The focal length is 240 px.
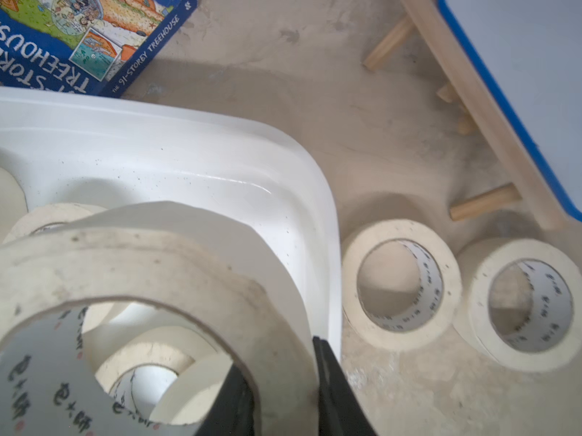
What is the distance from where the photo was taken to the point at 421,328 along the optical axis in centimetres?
23.0

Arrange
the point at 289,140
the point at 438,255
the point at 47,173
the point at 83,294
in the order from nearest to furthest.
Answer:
1. the point at 83,294
2. the point at 289,140
3. the point at 438,255
4. the point at 47,173

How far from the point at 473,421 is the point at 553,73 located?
0.307 m

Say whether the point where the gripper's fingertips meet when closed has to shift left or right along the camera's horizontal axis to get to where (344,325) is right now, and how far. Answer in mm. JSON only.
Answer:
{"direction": "right", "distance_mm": 58}

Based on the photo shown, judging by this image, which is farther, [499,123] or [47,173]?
[47,173]

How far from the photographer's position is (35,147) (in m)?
0.255

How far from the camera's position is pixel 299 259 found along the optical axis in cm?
26.3

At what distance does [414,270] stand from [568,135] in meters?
0.155

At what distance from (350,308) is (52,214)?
0.939 feet

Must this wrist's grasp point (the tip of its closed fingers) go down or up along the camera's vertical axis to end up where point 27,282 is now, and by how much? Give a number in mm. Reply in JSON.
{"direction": "up", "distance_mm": 35}

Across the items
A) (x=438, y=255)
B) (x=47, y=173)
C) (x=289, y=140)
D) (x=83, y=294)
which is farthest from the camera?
(x=47, y=173)

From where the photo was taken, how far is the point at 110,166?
26.0cm

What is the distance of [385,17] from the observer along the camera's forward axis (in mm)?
284

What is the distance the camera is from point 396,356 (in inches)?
10.42

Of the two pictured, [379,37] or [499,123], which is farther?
[379,37]

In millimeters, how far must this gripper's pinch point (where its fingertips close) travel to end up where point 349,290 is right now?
146

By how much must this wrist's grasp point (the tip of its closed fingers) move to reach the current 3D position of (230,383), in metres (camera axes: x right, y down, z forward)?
(-0.016, -0.005, -0.024)

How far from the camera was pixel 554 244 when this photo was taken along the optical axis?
277 millimetres

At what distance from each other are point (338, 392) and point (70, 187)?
323 mm

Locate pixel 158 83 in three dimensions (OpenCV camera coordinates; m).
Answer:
(-0.148, -0.141, 0.270)

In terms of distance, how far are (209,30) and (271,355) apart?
327mm

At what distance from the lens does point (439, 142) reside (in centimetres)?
27.7

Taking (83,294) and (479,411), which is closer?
(83,294)

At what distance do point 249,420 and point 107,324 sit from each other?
263mm

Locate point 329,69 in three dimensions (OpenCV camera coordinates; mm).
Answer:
(43, -156, 278)

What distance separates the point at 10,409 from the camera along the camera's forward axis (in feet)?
0.246

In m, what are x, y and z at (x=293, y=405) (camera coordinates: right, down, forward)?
(0.000, 0.048, 0.067)
